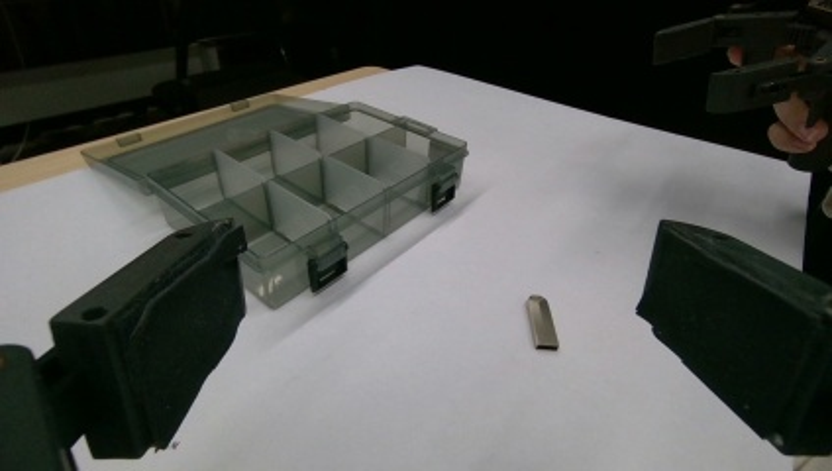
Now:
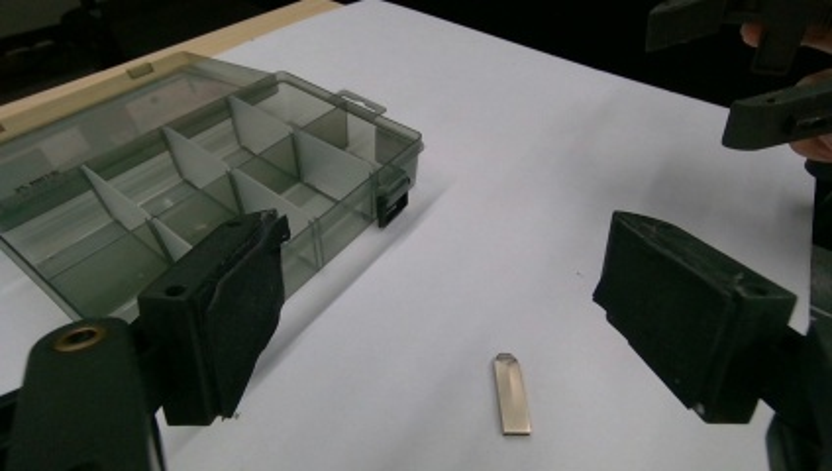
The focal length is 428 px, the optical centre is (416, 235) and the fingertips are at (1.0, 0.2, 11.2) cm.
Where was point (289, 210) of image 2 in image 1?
[367, 183]
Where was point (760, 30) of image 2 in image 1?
[741, 52]
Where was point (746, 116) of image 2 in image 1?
[720, 84]
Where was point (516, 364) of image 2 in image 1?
[546, 303]
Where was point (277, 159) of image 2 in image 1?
[349, 159]
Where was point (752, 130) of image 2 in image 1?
[725, 96]
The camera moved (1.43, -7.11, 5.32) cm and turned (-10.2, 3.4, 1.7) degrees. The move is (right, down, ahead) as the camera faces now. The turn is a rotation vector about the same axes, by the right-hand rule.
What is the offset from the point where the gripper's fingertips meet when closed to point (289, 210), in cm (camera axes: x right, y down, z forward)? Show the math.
In image 1: (367, 183)
Lens distortion: small
Corrected for the turn = (367, 183) rotated by (10.2, -3.4, -1.7) degrees = (336, 104)
Parallax in y = 104 − 210 = -106 px
Pixels from centre = 104 − 235 = -131 px
Depth = (focal length × move down − pixels from centre × move ahead) ÷ parallax = (428 × (-7.11) − (-131) × 5.32) ÷ (-106) = (-3043.08 − (-696.92)) ÷ (-106) = -2346.16 ÷ (-106) = 22.1 cm
Right of the camera = (x − centre x) × depth ÷ focal length = (289 − 416) × 22.1 ÷ 428 = -6.6 cm
Down from the camera = (y − centre y) × depth ÷ focal length = (210 − 235) × 22.1 ÷ 428 = -1.3 cm
From the fingertips = (right, down, depth) − fingertips = (-6.6, -1.3, 22.1) − (1.0, 0.2, 11.2) = (-7.6, -1.5, 10.9) cm
Between the fingers? no
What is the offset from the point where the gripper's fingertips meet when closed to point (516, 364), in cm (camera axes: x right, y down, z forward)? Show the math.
In image 1: (546, 303)
Lens distortion: small
Corrected for the turn = (546, 303) rotated by (10.2, -3.4, -1.7) degrees = (518, 222)
Parallax in y = 222 − 364 = -142 px
Pixels from centre = 222 − 235 = -13 px
Depth = (focal length × move down − pixels from centre × move ahead) ÷ parallax = (428 × (-7.11) − (-13) × 5.32) ÷ (-142) = (-3043.08 − (-69.16)) ÷ (-142) = -2973.92 ÷ (-142) = 20.9 cm
Right of the camera = (x − centre x) × depth ÷ focal length = (516 − 416) × 20.9 ÷ 428 = 4.9 cm
Down from the camera = (y − centre y) × depth ÷ focal length = (364 − 235) × 20.9 ÷ 428 = 6.3 cm
From the fingertips = (right, down, depth) − fingertips = (4.9, 6.3, 20.9) − (1.0, 0.2, 11.2) = (3.9, 6.1, 9.7) cm
Between the fingers? no
